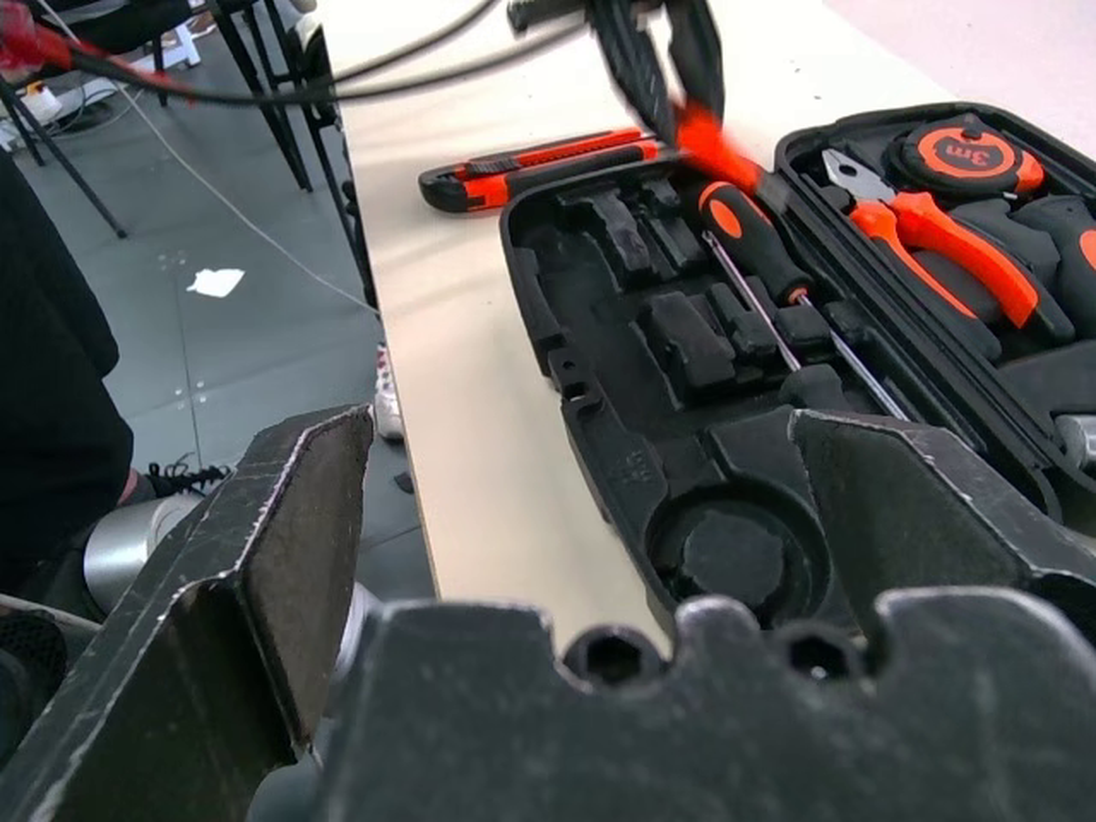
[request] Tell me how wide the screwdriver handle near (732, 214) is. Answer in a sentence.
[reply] I'd say 2.4 centimeters.
